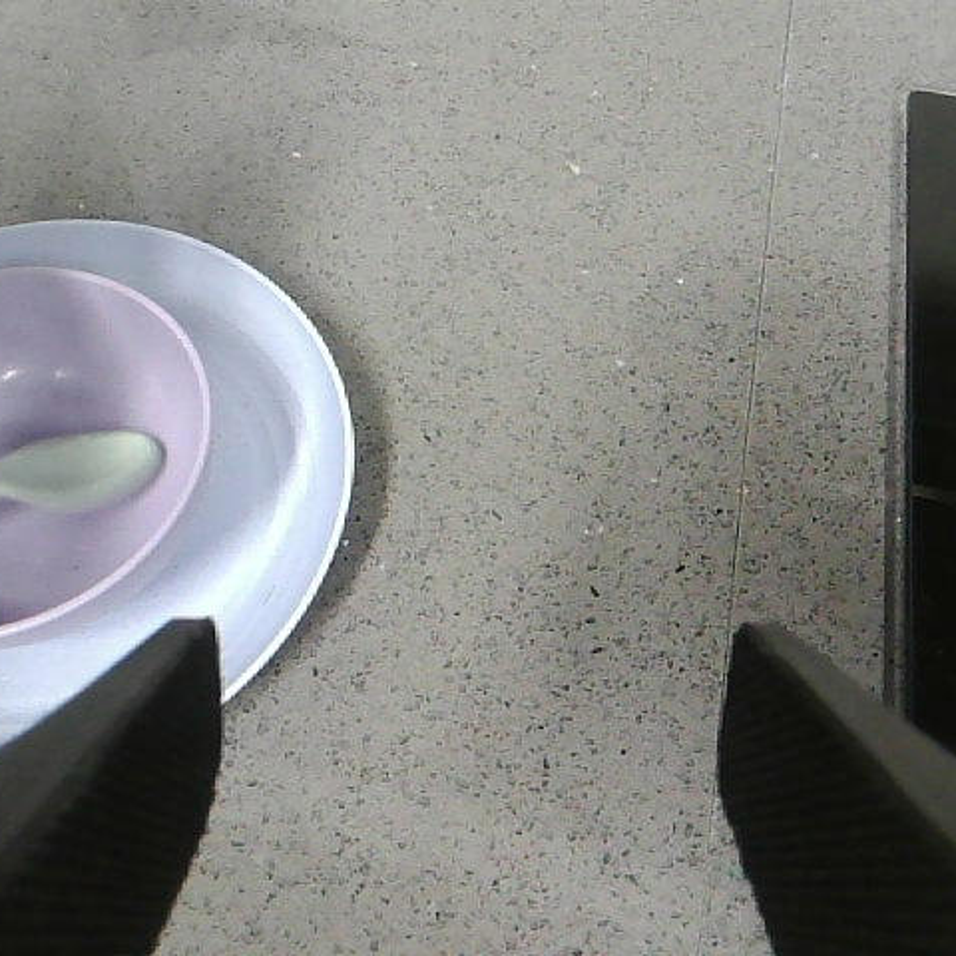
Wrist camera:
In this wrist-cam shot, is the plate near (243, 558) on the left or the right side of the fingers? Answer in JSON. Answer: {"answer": "left"}
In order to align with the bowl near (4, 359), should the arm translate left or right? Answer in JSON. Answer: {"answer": "left"}
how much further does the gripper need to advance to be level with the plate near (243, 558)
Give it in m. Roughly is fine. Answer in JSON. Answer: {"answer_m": 0.20}
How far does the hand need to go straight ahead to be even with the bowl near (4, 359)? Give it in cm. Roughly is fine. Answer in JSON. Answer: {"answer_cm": 25}
